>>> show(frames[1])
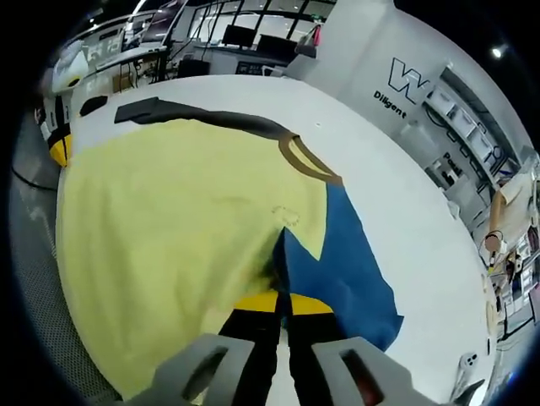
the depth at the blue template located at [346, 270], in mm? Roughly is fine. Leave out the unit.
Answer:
190
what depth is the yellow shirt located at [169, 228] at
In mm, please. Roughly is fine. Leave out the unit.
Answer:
148
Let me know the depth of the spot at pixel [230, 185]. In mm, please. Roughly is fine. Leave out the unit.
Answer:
207
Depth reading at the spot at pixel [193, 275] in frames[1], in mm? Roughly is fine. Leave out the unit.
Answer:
133
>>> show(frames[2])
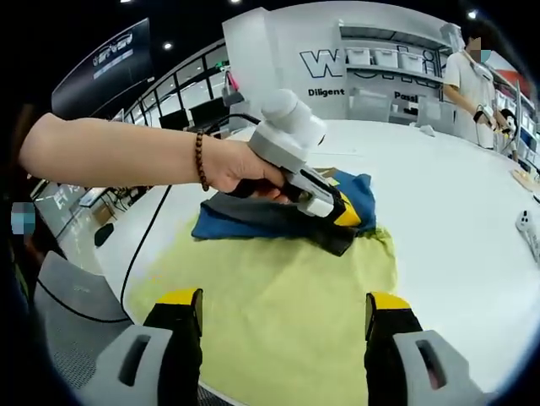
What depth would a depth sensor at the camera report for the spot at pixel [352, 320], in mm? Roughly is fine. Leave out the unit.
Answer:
146
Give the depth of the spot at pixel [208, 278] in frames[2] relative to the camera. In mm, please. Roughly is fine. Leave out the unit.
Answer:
218
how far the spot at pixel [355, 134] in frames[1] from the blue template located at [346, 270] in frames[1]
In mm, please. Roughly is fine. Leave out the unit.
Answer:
509
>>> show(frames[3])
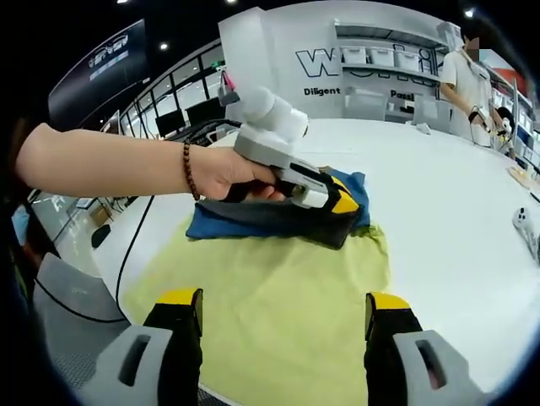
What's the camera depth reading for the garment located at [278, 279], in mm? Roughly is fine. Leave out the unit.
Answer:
201
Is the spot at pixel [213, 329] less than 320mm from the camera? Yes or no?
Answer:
Yes
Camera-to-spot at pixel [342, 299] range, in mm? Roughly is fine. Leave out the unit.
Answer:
165
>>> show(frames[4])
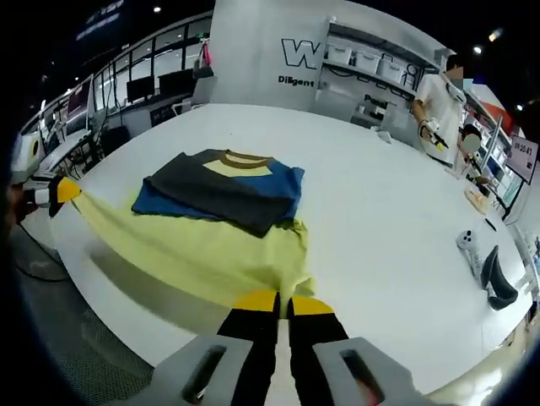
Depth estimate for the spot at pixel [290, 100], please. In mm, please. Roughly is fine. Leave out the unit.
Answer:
2308
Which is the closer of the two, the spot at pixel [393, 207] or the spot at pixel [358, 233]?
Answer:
spot at pixel [358, 233]
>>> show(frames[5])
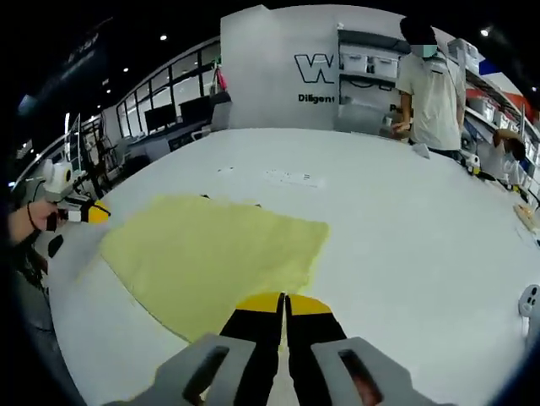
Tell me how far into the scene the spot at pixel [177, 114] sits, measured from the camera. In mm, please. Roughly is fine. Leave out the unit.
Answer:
3344
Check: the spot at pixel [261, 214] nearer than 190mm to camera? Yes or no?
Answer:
No
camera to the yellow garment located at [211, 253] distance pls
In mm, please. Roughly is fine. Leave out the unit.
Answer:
213
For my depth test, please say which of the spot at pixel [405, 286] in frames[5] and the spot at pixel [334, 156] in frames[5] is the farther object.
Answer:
spot at pixel [334, 156] in frames[5]
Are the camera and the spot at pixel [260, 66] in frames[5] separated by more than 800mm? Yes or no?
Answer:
Yes
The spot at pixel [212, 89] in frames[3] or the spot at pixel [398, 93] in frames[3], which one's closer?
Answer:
spot at pixel [398, 93] in frames[3]
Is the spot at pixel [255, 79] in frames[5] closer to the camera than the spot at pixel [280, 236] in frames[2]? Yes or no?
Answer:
No
